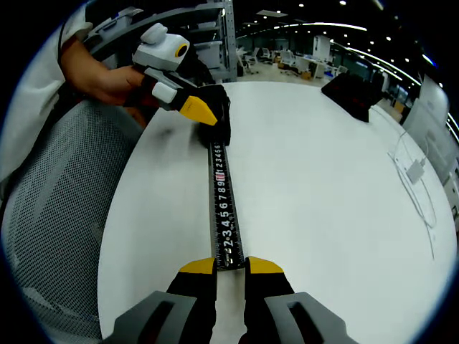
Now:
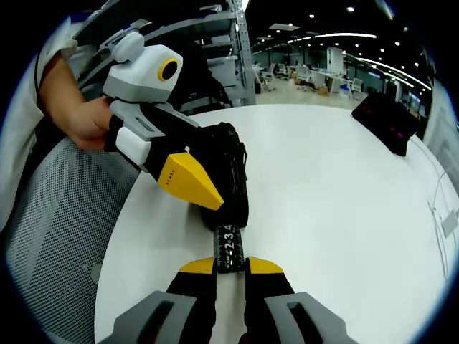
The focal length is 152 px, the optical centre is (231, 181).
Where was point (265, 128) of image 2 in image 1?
[245, 97]
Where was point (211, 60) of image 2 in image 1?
[198, 45]
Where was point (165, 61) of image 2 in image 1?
[181, 45]
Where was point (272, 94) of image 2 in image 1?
[254, 77]
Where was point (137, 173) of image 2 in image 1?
[142, 131]
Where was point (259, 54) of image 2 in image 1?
[243, 38]
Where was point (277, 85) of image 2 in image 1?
[260, 69]
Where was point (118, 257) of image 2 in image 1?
[132, 183]
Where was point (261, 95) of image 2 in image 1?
[243, 78]
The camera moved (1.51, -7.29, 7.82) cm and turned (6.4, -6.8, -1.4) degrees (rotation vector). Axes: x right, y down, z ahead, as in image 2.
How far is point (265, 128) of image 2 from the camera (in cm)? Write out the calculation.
Same point in image 1: (245, 97)
Lens distortion: too large to triangulate
Depth by eye ≈ 30.2 cm
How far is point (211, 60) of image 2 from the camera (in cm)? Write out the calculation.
Same point in image 1: (198, 45)
Lens distortion: too large to triangulate
Depth by eye ≈ 77.9 cm
